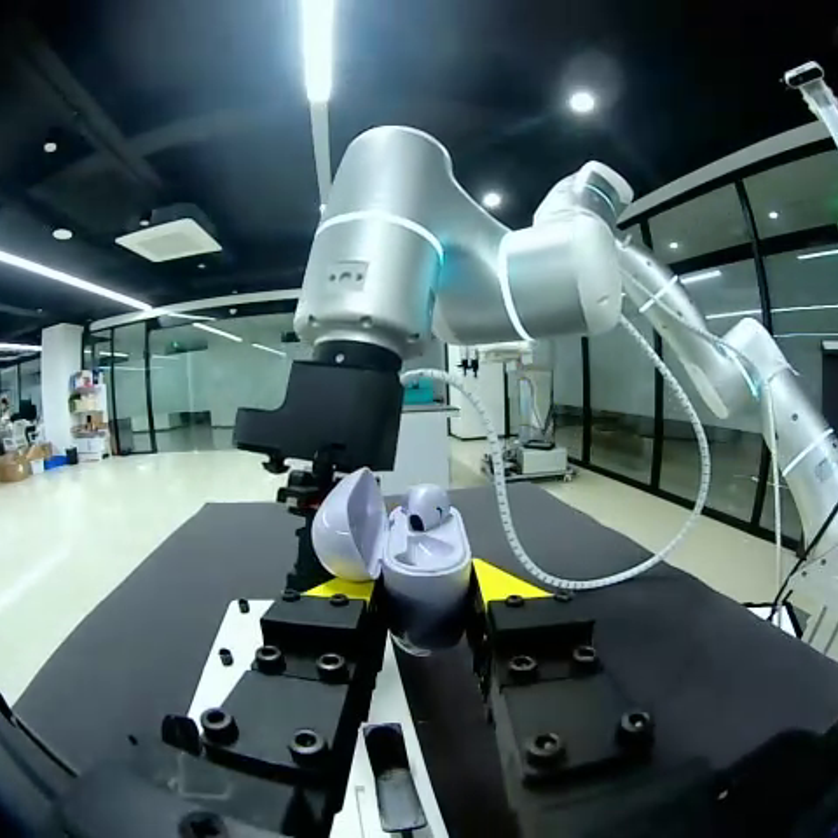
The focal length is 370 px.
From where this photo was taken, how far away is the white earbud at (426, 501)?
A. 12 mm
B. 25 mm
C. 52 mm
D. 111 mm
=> D.
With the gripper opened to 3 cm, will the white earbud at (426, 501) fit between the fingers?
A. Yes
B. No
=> A.
